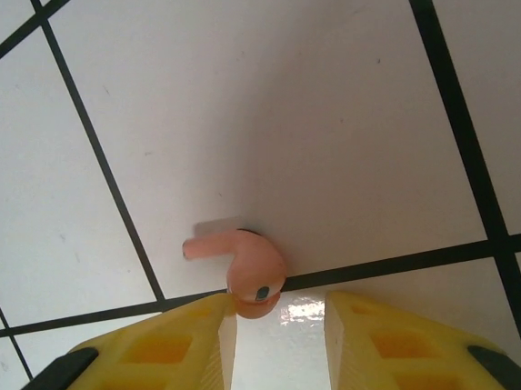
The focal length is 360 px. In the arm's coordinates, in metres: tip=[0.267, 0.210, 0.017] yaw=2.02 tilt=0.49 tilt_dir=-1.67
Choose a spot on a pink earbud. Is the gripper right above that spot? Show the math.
Pink earbud: pixel (257, 272)
Where the gripper would land: (290, 298)
Gap right in the image: about -0.007 m
Gap up in the image: about 0.009 m
Image right, in the arm's axes = (cos(yaw), sin(yaw)) = (cos(2.02), sin(2.02)) = (-0.434, 0.901)
Image up, in the arm's axes = (-sin(yaw), cos(yaw)) = (-0.901, -0.434)
Move = gap right * image right + gap up * image up = -0.007 * (-0.434, 0.901) + 0.009 * (-0.901, -0.434) = (-0.005, -0.010) m
New position = tip + move = (0.267, 0.210) + (-0.005, -0.010) = (0.262, 0.200) m
Distance to move = sqrt((-0.005)^2 + (-0.010)^2) = 0.011 m
Lined up (within 0.02 m)? 0.011 < 0.02, so yes
